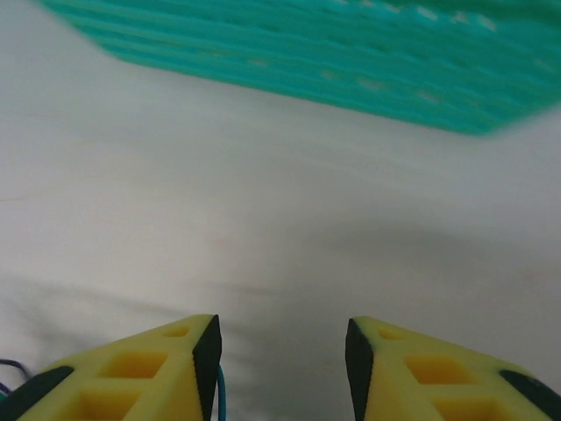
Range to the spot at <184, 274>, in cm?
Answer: 14.1
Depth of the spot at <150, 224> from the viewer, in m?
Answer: 0.149
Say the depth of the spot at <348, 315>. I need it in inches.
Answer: 5.1
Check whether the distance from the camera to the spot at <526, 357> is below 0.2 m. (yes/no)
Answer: yes
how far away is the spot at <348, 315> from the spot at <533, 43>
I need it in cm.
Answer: 9.9
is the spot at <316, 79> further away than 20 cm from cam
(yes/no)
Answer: no
